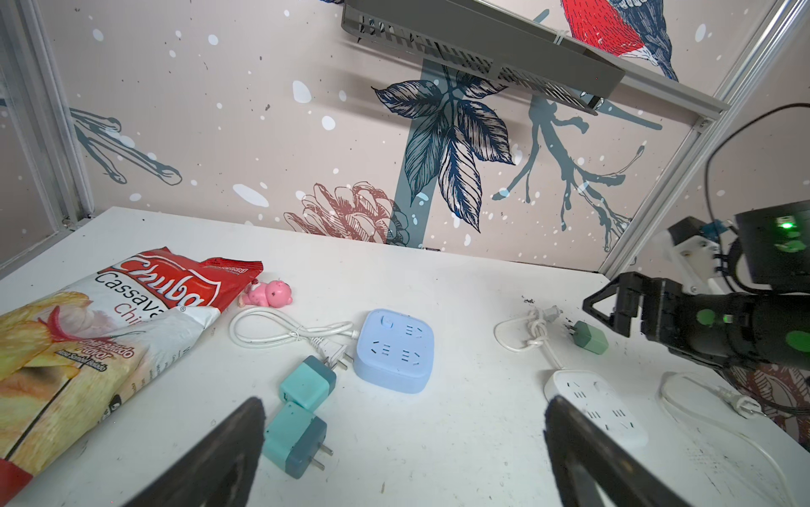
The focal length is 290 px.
Query: if the hand moves 100 millimetres straight ahead, does it still fall short of the power strip @ [580, 386]
Answer in JSON.
Result: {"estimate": true}
Query: What forward distance along the gripper's axis separates the fingertips from the chips bag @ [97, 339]? Report lengths in millimeters. Answer in JSON.
Result: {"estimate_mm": 137}
Query: So is the chips bag left of the fingers, or right of them? Answer in JSON.
Result: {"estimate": "left"}
Query: remaining gripper advance to the blue cube socket @ [395, 342]? Report lengths in millimeters. Answer in JSON.
Result: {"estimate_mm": 215}
Query: By how much should the gripper move forward to bring its tips level with the blue socket block @ [308, 386]? Report lengths in millimeters. Answer in JSON.
Result: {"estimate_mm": 143}
Query: Which way, and how far, should the hand shift sideways to be centered on the power strip @ [580, 386]? Report lengths in millimeters. Answer in JSON. Positive means right.
Result: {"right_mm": 244}
